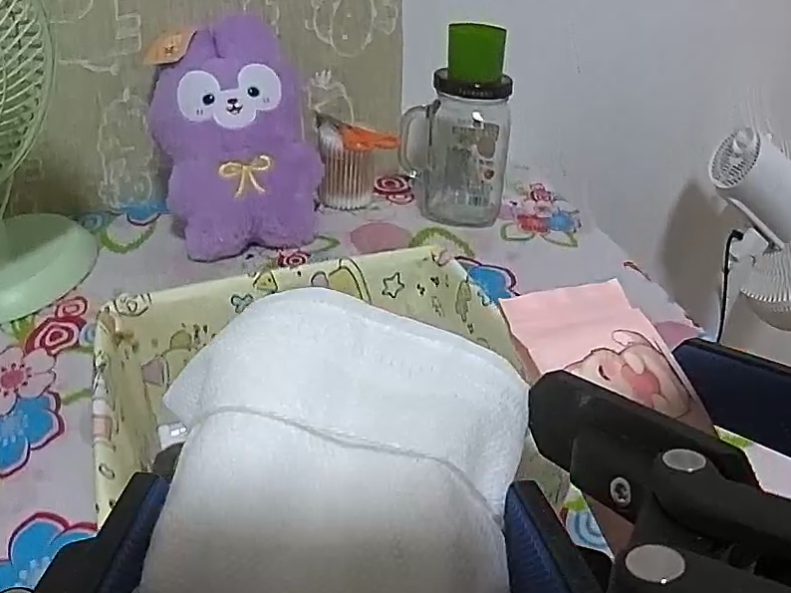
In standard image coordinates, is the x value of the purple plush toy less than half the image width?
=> yes
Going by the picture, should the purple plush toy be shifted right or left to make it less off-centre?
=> right
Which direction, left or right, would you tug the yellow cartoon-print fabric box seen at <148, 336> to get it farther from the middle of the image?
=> left
